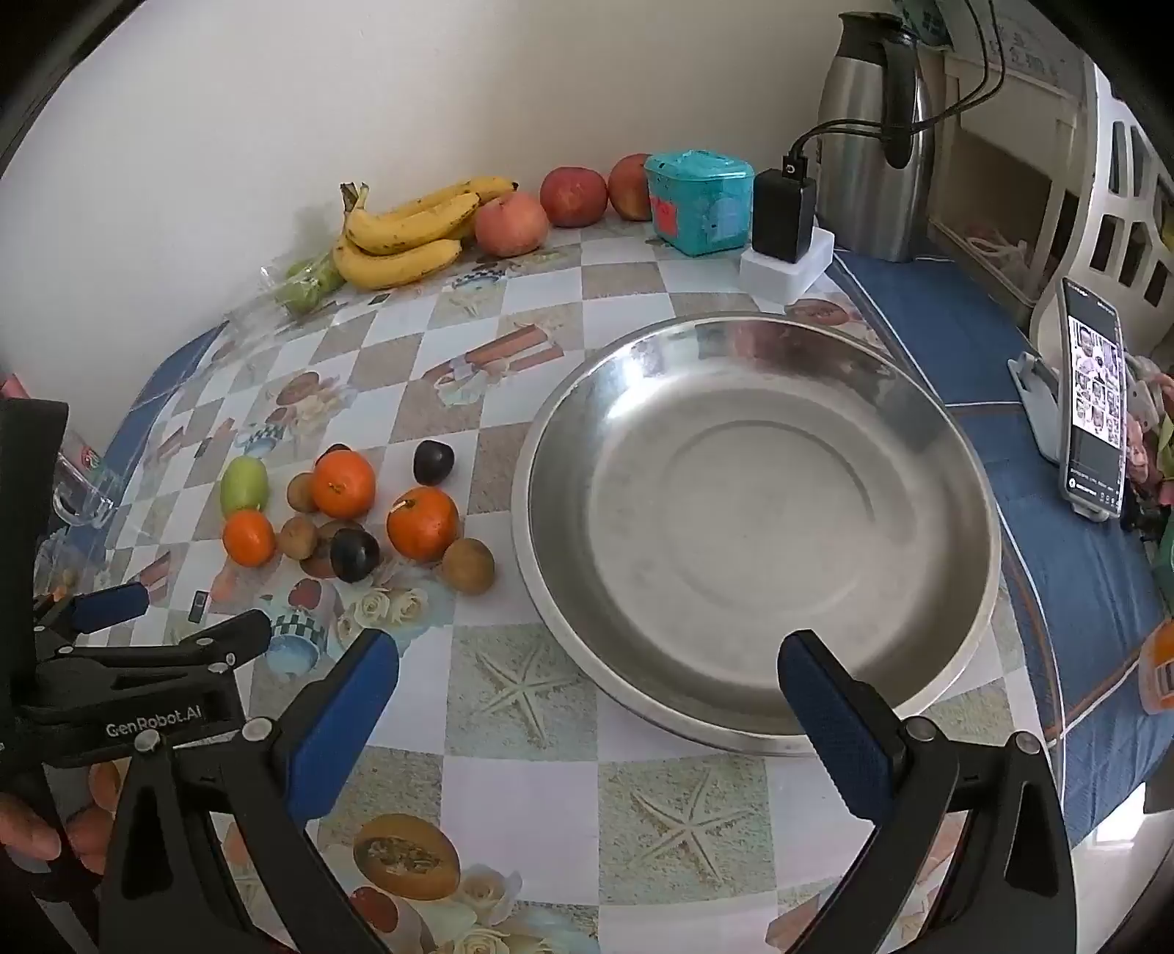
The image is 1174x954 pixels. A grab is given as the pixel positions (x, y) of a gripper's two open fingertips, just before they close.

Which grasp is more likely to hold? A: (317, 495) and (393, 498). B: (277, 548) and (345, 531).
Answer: A

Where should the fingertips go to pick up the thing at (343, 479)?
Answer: [[318, 532], [388, 459]]

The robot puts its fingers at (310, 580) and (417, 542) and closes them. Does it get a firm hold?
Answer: Yes

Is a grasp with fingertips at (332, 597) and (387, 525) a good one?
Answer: Yes

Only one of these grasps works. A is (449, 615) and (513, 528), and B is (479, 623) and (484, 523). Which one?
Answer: B

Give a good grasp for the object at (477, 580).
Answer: [[468, 614], [481, 532]]

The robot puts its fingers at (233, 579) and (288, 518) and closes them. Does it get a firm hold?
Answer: Yes

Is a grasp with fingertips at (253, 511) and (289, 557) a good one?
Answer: No

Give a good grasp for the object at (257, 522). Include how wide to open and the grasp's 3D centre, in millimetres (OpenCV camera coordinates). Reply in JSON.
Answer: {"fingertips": [[219, 566], [302, 528]], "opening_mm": 83, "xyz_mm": [-213, 28, 235]}

